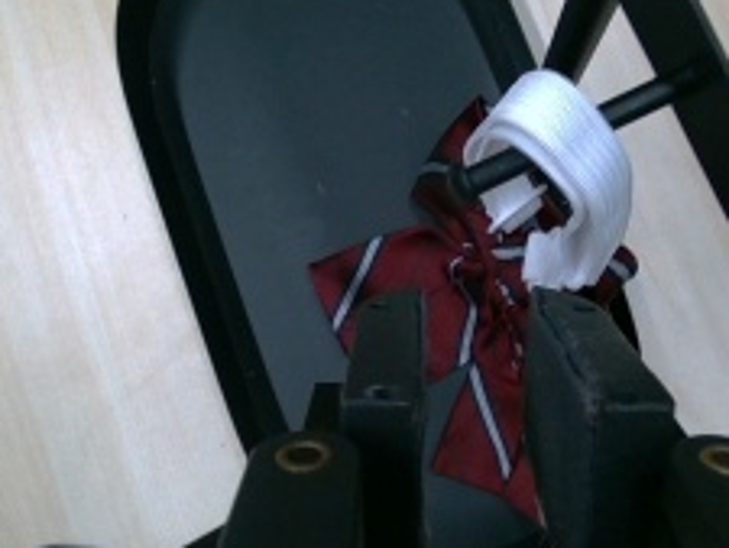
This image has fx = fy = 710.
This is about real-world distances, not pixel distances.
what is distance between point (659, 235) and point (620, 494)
I'd say 239 millimetres.
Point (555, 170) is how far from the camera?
Somewhere near 109 millimetres.
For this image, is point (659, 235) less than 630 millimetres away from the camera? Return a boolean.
True
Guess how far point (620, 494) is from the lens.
Somewhere near 72 millimetres.
